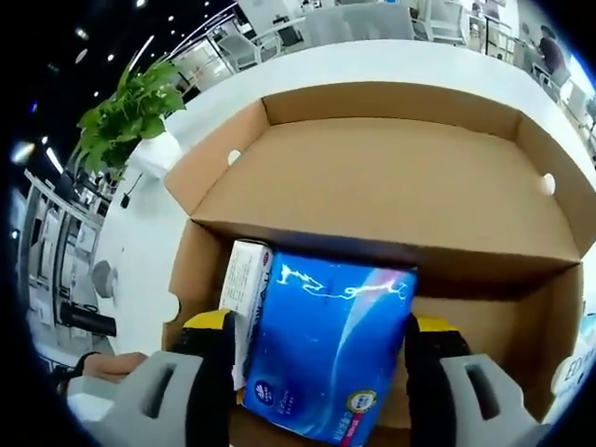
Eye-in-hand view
Prompt: Is point (304, 372) nearer to the point the photo was taken from than point (374, 132)? Yes or no?
Response: yes

Prompt: Point (219, 248) and point (193, 193): which of them is farther from the lens?
Response: point (219, 248)

Prompt: Looking at this photo, what's the depth of point (343, 93) (centimetres)?
Response: approximately 15.9 cm

Prompt: Give me the depth of point (476, 172). (Unit: centimetres)
Response: approximately 9.4 cm

